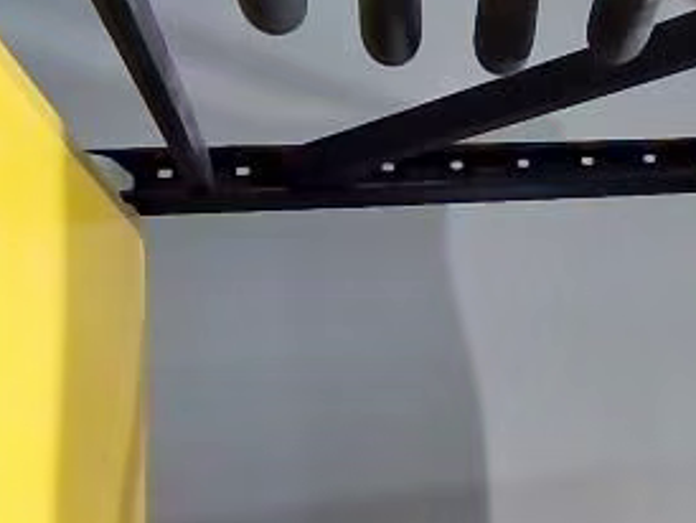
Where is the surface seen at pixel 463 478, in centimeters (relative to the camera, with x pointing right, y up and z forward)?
(9.7, -18.2, 65.8)

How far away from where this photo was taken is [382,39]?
198 millimetres

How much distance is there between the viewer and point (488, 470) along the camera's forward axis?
2.160 ft

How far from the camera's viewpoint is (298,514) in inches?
25.53

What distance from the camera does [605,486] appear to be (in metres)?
0.661

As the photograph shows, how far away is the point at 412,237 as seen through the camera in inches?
27.19

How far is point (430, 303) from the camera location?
26.82 inches

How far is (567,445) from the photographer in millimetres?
666

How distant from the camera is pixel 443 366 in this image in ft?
2.208

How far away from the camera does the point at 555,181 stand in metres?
0.651
